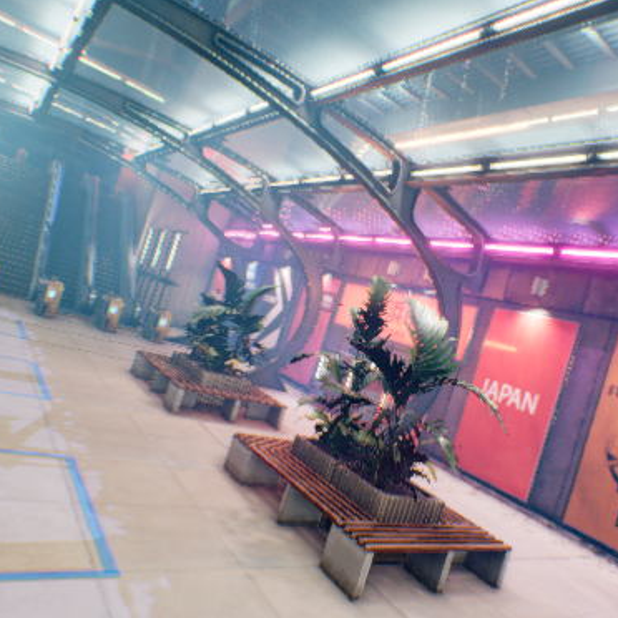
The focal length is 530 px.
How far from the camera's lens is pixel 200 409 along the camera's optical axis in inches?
507

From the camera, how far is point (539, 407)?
11830mm

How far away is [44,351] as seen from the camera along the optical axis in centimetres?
1454

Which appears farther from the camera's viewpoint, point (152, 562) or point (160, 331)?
point (160, 331)

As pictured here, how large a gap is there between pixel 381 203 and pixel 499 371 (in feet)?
17.3

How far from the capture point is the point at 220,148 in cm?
1725

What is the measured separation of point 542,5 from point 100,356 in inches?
555

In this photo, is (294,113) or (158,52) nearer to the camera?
(294,113)

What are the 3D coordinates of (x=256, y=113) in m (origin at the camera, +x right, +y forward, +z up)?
(-1.14, 13.07, 4.61)

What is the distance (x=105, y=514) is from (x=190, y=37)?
761cm

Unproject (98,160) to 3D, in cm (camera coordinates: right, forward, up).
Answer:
(-2306, 6462, 1665)

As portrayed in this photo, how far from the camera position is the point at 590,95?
18790mm

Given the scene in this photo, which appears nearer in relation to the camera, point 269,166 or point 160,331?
point 160,331

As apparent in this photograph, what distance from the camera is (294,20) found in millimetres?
25233

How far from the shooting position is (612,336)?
1092 cm

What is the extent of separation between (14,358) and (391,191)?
919cm

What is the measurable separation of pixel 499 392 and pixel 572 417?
6.76 ft

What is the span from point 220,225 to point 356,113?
10378 mm

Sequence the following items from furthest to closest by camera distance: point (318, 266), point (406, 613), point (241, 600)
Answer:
point (318, 266), point (406, 613), point (241, 600)

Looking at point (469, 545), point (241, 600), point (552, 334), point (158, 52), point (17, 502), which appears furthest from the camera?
point (158, 52)

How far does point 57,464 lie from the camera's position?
7.43 metres

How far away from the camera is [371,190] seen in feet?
38.1

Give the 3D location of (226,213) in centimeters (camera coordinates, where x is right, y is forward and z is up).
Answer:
(-464, 3289, 564)
